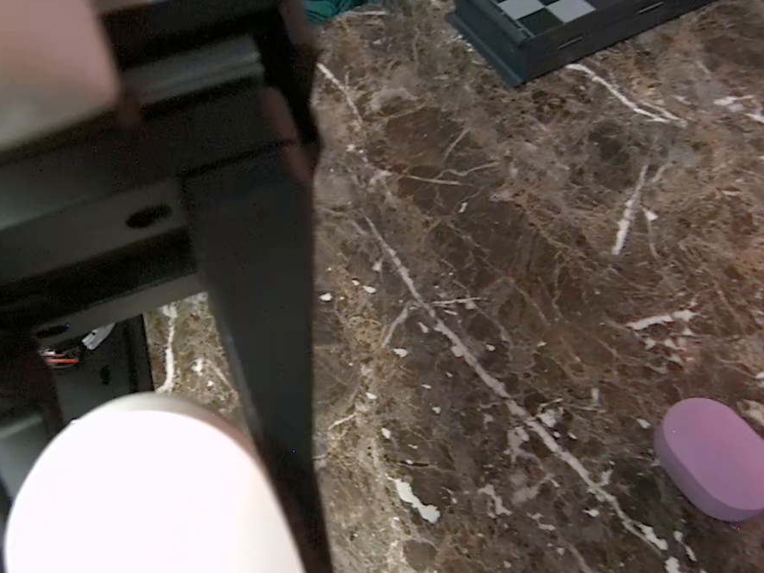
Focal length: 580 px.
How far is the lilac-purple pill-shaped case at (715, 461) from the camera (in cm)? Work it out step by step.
Physical span ≈ 4.6 cm
Opposite edges: (683, 492), (751, 428)
Span in the image = √((751 − 683)² + (492 − 428)²) = 93 px
Distance = focal length × physical span ÷ span in the image = 580 × 4.6 ÷ 93 = 28.7 cm
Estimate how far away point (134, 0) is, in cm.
9.1
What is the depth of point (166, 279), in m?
0.132
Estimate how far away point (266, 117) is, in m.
0.089
